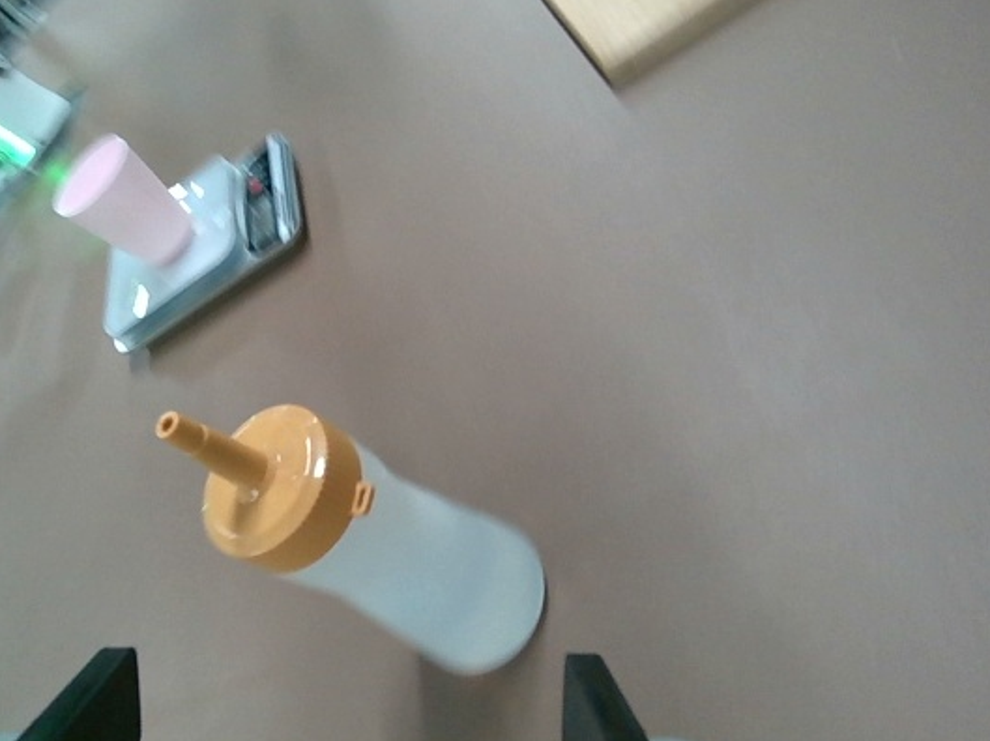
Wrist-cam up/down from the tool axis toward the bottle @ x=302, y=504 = Up.
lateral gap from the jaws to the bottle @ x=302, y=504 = 0.8 inches to the left.
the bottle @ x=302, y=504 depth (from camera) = 8.5 inches.
